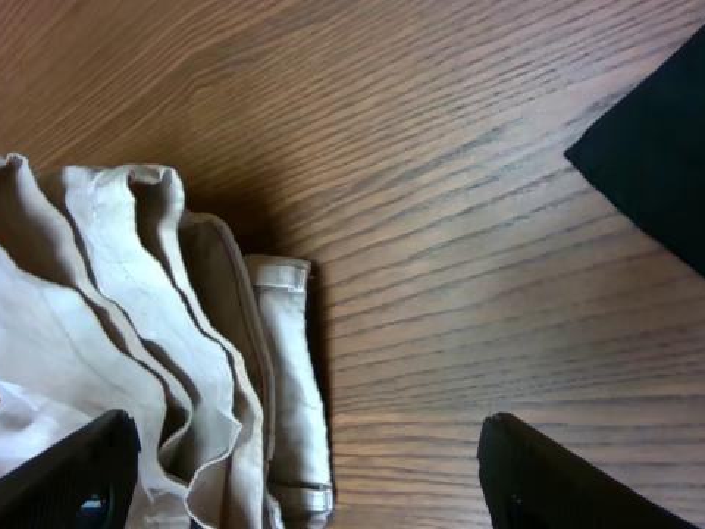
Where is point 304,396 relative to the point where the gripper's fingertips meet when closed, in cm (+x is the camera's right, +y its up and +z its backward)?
(-1.7, -3.8, -16.7)

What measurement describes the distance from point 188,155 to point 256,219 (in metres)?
0.063

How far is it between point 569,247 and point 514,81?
73 millimetres

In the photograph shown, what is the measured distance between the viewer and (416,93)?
22.4 centimetres

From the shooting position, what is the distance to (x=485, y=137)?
215 millimetres

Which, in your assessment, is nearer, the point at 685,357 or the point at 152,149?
the point at 685,357

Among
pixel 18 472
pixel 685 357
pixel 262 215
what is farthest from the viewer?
pixel 262 215

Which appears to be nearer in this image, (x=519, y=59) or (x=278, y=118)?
(x=519, y=59)

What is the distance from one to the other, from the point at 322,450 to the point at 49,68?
12.83 inches

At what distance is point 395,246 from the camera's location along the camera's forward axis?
0.784 feet

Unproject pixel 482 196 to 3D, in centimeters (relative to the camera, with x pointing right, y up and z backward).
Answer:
(5.7, 3.1, -21.9)

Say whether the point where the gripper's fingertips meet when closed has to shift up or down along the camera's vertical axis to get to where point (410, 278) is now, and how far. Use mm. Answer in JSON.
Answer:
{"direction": "up", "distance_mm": 28}

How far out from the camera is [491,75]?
8.26 inches

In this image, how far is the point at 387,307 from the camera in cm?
24.6

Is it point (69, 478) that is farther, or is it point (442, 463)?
point (442, 463)

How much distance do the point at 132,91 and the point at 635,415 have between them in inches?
12.73

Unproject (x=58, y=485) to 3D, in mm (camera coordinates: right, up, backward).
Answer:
(-42, -31, -63)

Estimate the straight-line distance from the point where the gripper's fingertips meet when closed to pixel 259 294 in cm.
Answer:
16.0

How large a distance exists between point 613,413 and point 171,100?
284mm

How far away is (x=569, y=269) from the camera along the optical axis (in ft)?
0.688

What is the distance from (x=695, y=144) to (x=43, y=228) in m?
0.271

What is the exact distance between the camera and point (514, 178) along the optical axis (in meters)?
0.212

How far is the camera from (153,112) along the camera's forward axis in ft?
0.951

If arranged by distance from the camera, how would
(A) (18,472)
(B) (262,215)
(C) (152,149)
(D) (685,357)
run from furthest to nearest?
(C) (152,149), (B) (262,215), (D) (685,357), (A) (18,472)

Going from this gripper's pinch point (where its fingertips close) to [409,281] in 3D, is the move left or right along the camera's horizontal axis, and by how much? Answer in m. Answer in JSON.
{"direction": "right", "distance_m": 0.037}

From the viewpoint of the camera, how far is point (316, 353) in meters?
0.267

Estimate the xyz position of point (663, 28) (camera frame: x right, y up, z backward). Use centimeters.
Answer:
(11.3, 8.6, -18.4)
